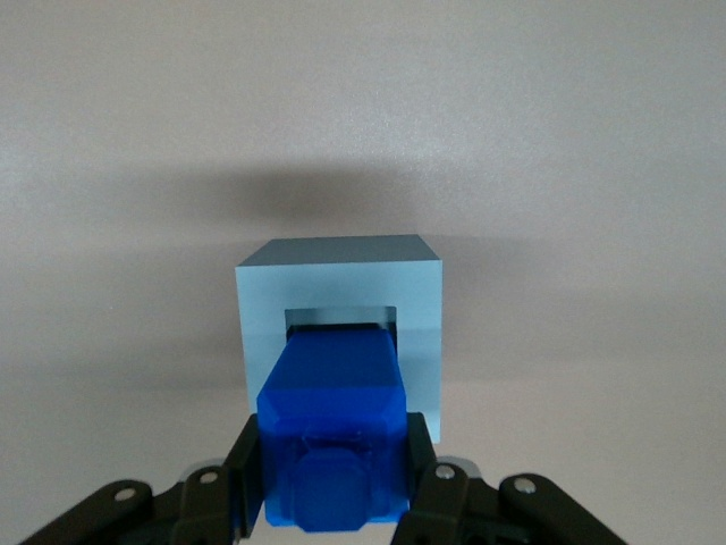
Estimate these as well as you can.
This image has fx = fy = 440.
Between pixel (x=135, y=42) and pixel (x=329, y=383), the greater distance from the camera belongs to pixel (x=135, y=42).
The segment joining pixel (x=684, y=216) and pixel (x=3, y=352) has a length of 43.8 centimetres.
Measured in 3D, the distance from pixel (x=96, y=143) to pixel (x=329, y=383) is 21.3 centimetres.
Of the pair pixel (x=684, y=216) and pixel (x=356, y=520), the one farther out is pixel (x=684, y=216).
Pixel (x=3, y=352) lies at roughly 27.8 centimetres from the camera.
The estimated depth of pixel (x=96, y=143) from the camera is 25.3 centimetres.
